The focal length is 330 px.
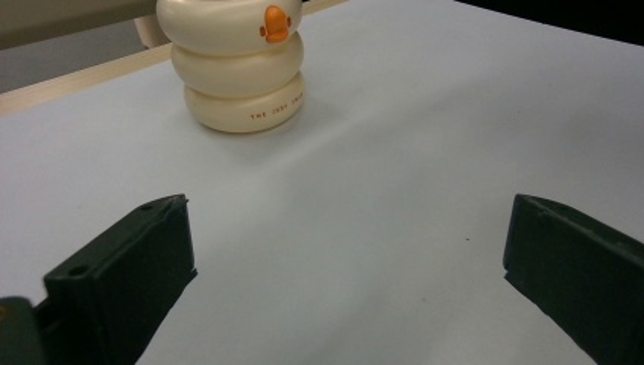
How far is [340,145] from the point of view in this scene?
267mm

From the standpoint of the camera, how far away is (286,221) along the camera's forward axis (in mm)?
214

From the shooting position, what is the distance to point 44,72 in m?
1.645

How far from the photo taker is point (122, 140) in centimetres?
27.1

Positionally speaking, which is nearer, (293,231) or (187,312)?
(187,312)

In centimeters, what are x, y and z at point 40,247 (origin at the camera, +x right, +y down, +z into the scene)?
(-17.2, 3.9, 19.9)

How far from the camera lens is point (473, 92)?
323 millimetres

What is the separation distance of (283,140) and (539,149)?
0.680 feet

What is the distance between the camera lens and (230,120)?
25.6 cm

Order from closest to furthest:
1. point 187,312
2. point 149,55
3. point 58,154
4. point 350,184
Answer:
point 187,312 < point 350,184 < point 58,154 < point 149,55

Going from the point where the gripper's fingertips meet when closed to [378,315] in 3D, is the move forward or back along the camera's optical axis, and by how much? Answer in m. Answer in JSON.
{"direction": "forward", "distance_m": 0.058}

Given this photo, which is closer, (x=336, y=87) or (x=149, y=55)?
(x=336, y=87)

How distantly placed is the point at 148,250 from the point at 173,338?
0.386 feet

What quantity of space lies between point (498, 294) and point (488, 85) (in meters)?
0.232

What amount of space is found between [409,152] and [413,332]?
139mm

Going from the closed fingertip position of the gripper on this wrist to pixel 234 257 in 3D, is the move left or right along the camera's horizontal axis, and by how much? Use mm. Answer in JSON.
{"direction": "left", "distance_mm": 61}

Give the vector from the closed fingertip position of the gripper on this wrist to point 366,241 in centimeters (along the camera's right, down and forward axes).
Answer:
(1.8, 2.8, 9.0)

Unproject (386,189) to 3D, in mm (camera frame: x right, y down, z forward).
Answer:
(46, 5, 234)

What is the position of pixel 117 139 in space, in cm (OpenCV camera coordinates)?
(-17.0, -3.6, 27.2)

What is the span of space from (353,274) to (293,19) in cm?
17.5

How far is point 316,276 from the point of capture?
18.7 centimetres

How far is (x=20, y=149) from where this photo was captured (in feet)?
0.858

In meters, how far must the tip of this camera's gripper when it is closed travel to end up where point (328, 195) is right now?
0.117

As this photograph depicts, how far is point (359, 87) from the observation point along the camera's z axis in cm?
32.9

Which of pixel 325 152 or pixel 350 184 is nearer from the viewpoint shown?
pixel 350 184

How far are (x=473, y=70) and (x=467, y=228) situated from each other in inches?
8.63

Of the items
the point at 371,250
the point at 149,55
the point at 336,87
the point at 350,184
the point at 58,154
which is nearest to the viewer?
the point at 371,250
